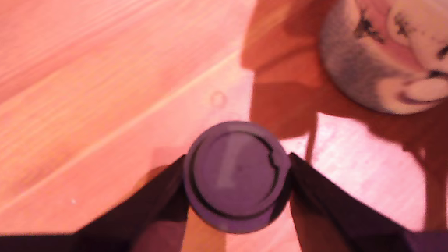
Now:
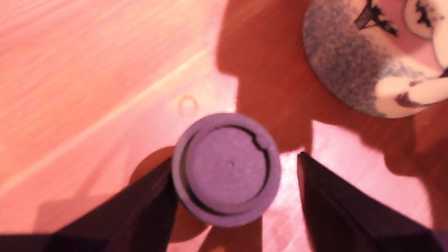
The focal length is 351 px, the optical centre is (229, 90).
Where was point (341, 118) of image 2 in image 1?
[351, 114]
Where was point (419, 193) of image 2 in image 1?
[419, 182]
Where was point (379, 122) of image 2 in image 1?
[387, 117]
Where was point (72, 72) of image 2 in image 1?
[131, 70]
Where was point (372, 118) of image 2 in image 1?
[382, 114]
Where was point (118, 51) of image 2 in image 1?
[166, 54]
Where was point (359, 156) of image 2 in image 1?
[364, 147]
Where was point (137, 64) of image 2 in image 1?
[180, 64]
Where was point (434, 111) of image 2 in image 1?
[442, 110]
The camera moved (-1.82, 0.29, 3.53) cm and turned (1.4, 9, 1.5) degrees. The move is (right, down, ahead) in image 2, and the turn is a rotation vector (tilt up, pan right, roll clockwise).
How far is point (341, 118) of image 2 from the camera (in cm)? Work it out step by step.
In image 1: (351, 114)
Lens distortion: small
Without the rotation = (351, 114) rotated by (-1.4, -9, -1.5) degrees = (293, 119)
Shift in x = 293 - 341 = -48 px
Pixels from centre = 293 - 229 = 64 px
Depth = (focal length × move right - pixels from centre × move ahead) / shift = (351 × (-1.82) - 64 × 3.53) / (-48) = (-638.82 - 225.92) / (-48) = -864.74 / (-48) = 18.0 cm
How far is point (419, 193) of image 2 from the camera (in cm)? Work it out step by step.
In image 1: (419, 182)
Lens distortion: small
Without the rotation = (419, 182) rotated by (-1.4, -9, -1.5) degrees = (356, 181)
Shift in x = 356 - 419 = -63 px
Pixels from centre = 356 - 229 = 127 px
Depth = (focal length × move right - pixels from centre × move ahead) / shift = (351 × (-1.82) - 127 × 3.53) / (-63) = (-638.82 - 448.31) / (-63) = -1087.13 / (-63) = 17.3 cm
